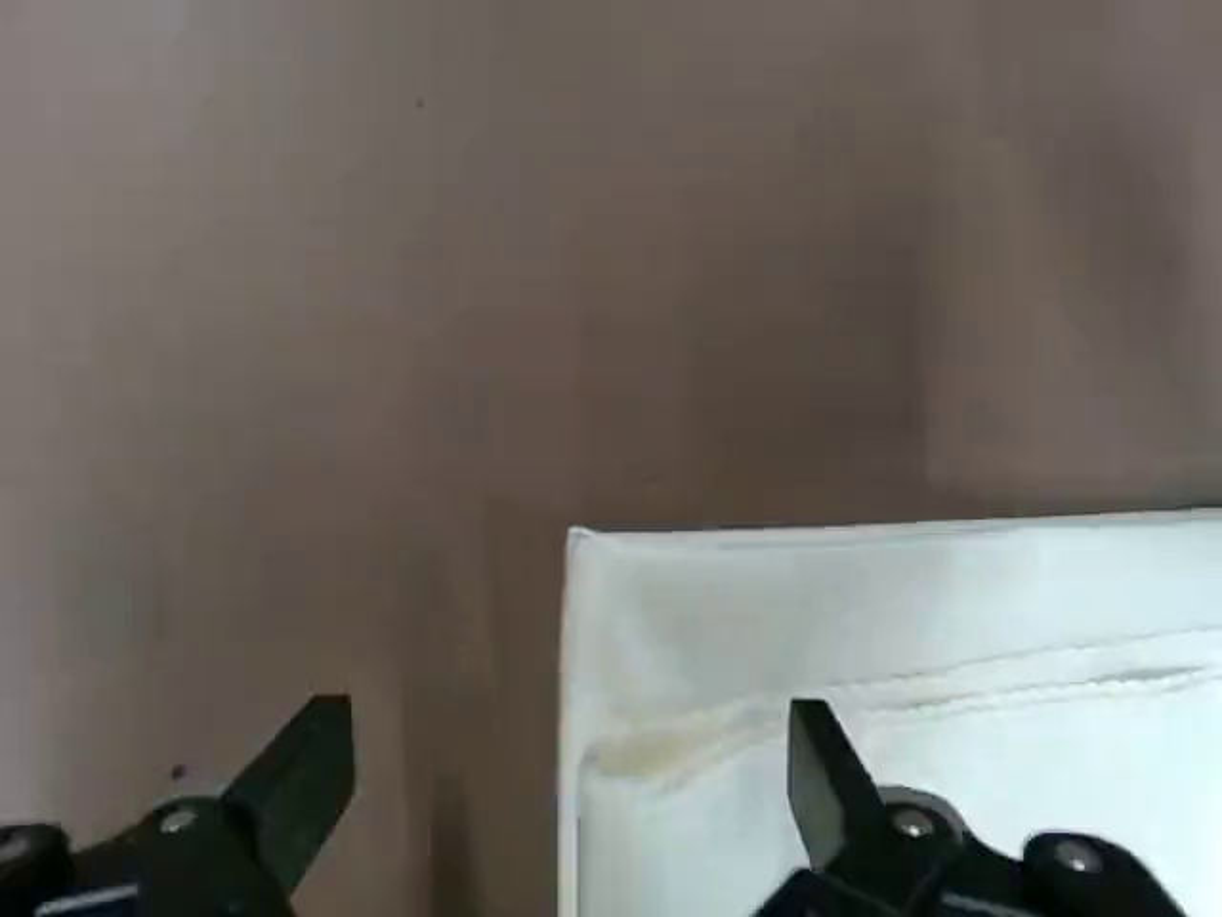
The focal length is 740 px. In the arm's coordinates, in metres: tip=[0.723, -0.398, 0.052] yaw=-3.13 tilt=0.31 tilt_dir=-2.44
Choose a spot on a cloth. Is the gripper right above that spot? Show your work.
Cloth: at (1016, 669)
Where the gripper would land: (543, 664)
Gap right in the image ≈ 0.149 m
Gap up in the image ≈ -0.007 m
Image right, in the arm's axes = (cos(yaw), sin(yaw)) = (cos(-3.13), sin(-3.13)) = (-1.000, -0.012)
Image up, in the arm's axes = (-sin(yaw), cos(yaw)) = (0.012, -1.000)
Move = gap right × image right + gap up × image up = 0.149 × (-1.000, -0.012) + (-0.007) × (0.012, -1.000) = (-0.149, 0.005) m
Target = tip + move = (0.723, -0.398) + (-0.149, 0.005) = (0.574, -0.393) m
Distance to move = √((-0.149)² + 0.005²) = 0.149 m
Lined up (within 0.02 m)? 0.149 ≥ 0.02, so no
